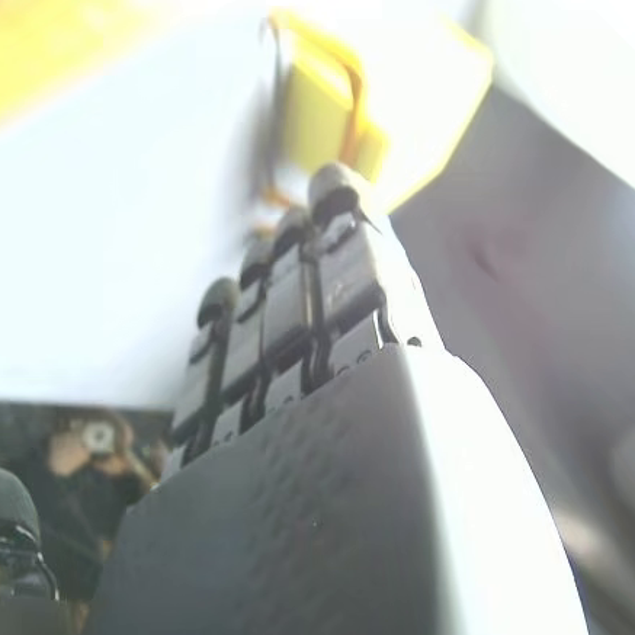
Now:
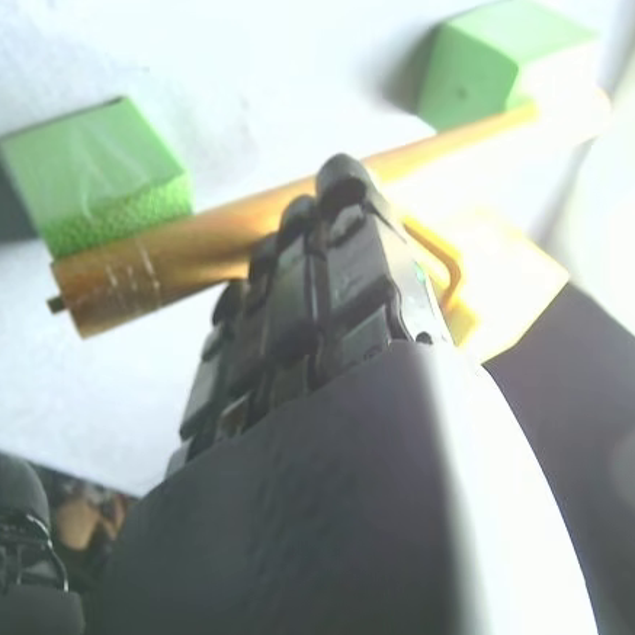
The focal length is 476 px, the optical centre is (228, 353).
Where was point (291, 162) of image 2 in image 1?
out of view
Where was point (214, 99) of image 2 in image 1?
out of view
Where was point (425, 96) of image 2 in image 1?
out of view
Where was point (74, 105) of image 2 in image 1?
out of view
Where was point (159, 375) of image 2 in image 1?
[39, 273]
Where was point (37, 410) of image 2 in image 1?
out of view
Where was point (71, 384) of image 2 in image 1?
out of view
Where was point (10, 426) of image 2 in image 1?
out of view
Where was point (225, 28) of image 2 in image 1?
out of view
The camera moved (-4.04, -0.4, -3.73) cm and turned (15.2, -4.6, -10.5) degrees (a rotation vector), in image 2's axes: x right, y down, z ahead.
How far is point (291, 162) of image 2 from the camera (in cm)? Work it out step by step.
Match in image 1: out of view, so can't triangulate
Estimated depth ≈ 28.8 cm
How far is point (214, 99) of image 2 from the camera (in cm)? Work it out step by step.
Match in image 1: out of view, so can't triangulate
Estimated depth ≈ 23.5 cm
